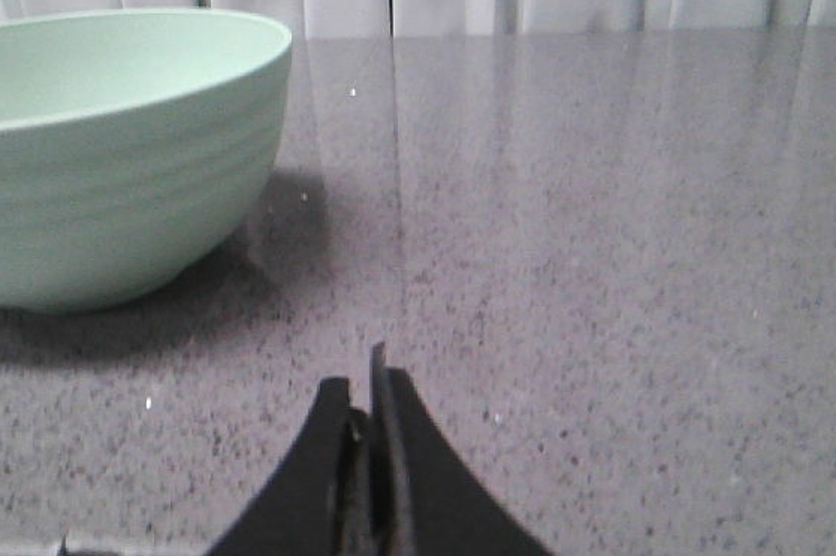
wrist-cam end effector alignment to the bowl at x=69, y=156	Left by 9cm; up by 1cm.
approach-axis distance from fingertips to the bowl at x=69, y=156	12cm.
